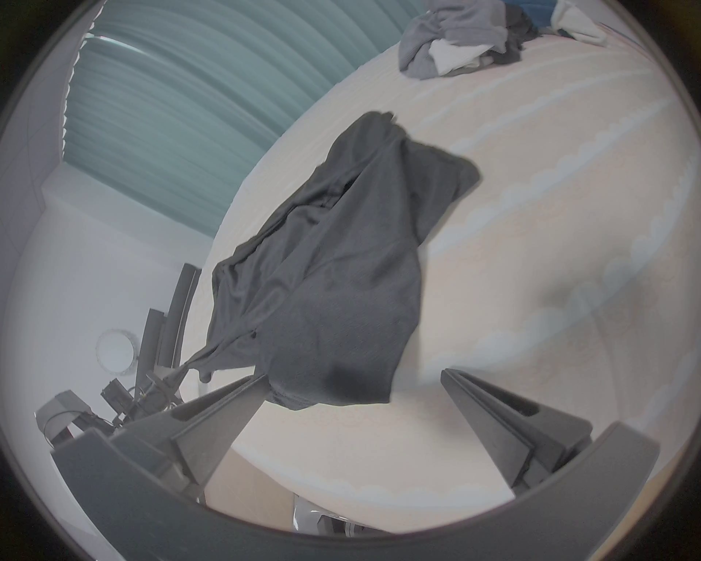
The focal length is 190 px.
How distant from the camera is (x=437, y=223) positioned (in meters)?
0.121

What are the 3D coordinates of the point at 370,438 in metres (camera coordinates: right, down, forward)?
(0.013, 0.099, 0.097)

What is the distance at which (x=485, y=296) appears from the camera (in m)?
0.088

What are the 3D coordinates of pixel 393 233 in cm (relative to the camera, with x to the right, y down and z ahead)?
(3.0, -3.2, 12.6)

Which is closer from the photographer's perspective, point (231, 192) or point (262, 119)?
point (262, 119)

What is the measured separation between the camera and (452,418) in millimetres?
77

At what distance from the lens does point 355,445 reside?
0.101 metres

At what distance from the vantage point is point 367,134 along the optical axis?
17.7cm

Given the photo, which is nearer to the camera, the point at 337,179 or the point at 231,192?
the point at 337,179

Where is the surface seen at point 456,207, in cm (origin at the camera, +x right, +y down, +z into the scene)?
(7.4, -5.1, 11.5)

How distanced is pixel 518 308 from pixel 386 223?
9.9 cm

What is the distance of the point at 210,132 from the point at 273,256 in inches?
67.83

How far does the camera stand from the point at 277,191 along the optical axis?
394 millimetres

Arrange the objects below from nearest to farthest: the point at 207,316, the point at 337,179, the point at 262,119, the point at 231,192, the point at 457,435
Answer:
the point at 457,435 < the point at 337,179 < the point at 207,316 < the point at 262,119 < the point at 231,192

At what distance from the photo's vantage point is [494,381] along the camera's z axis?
0.071m

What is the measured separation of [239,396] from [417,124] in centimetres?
28.1

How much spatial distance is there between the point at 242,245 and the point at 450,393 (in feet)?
1.385

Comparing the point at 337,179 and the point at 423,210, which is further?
the point at 337,179

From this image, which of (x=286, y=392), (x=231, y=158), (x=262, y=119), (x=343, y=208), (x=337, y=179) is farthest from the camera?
(x=231, y=158)

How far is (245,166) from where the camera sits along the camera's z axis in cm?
139.6

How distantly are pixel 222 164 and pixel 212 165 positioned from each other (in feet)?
0.336

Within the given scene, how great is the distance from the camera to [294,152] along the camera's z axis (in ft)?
1.514

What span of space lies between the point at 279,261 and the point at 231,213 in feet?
2.786
